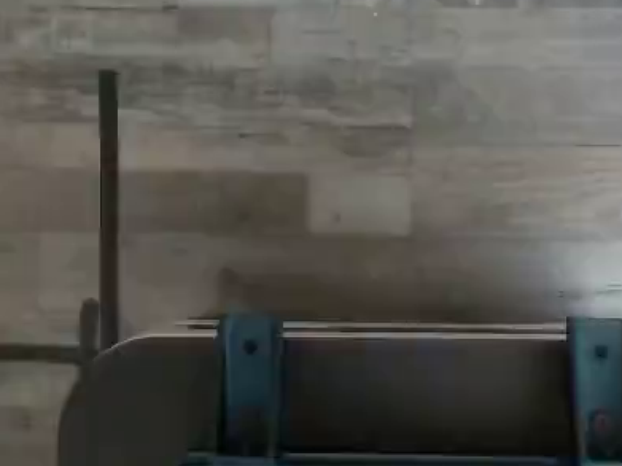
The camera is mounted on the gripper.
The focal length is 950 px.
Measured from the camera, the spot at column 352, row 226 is 0.99 metres away.
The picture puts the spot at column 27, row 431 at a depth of 1.02 metres.
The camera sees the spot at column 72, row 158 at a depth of 1.01 metres.
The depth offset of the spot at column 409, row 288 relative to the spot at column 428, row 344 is 0.32 metres.
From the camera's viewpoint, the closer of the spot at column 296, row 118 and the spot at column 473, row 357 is the spot at column 473, row 357.
